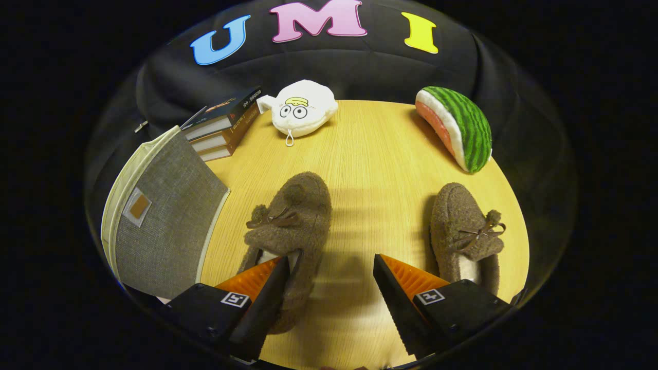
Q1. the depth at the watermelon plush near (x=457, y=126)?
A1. ~0.246m.

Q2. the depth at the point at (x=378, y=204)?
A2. ~0.253m.

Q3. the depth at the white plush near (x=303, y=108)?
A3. ~0.319m.

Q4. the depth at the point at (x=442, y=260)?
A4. ~0.148m.

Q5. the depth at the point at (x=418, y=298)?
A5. ~0.063m.

